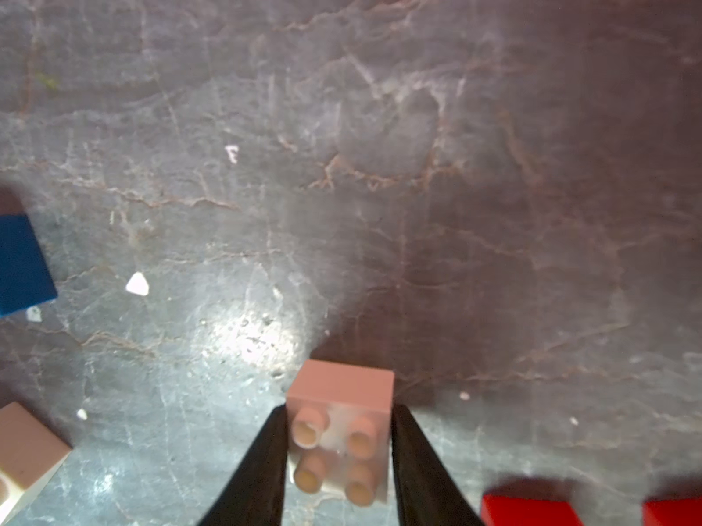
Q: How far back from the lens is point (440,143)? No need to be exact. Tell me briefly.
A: The camera sees point (440,143) at a depth of 0.09 meters.
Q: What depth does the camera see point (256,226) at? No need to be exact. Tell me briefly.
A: The depth at point (256,226) is 0.10 meters.
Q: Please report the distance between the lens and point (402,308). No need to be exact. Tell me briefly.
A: The depth at point (402,308) is 0.10 meters.
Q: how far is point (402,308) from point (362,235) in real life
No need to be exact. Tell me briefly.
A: The distance of point (362,235) from point (402,308) is about 0.03 meters.
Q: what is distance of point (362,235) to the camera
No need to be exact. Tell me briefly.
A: The depth at point (362,235) is 0.10 meters.
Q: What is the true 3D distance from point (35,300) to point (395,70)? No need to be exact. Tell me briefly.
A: The estimated distance from point (395,70) to point (35,300) is 0.15 meters.
